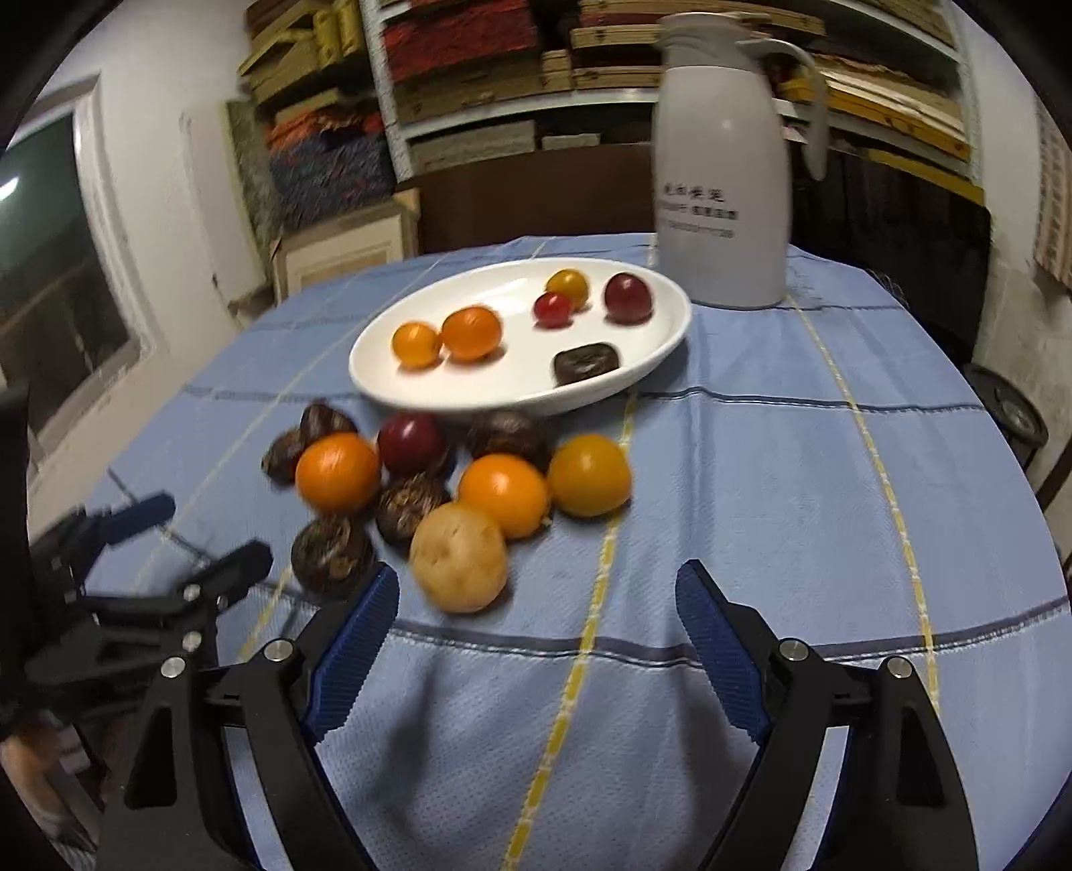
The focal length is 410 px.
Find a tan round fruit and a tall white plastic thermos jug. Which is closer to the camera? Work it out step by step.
Tan round fruit: pixel (459, 549), depth ≈ 14.1 cm
Tall white plastic thermos jug: pixel (723, 191), depth ≈ 26.9 cm
Compare the depths: 14.1 < 26.9
Answer: tan round fruit
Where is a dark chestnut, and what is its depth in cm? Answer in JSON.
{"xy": [333, 551], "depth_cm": 16.4}
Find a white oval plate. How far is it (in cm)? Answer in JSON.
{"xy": [519, 379], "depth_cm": 27.2}
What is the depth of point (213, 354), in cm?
106.9
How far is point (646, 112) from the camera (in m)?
0.831
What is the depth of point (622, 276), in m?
0.295
